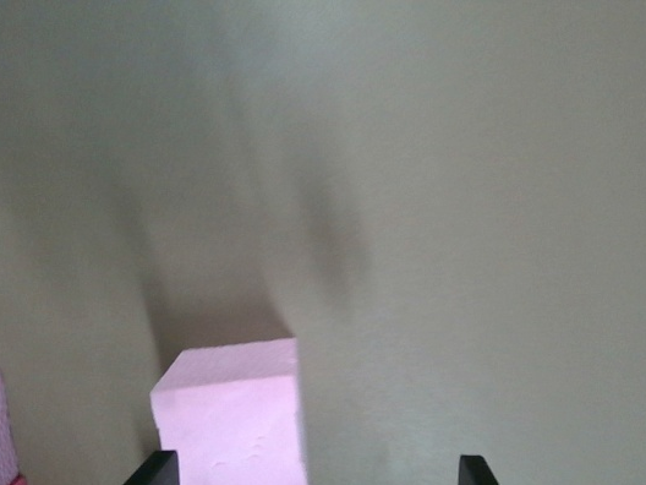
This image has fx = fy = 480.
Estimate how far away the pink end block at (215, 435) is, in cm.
19.1
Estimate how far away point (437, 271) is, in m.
0.257
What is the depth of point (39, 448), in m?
0.248
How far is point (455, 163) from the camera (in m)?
0.248
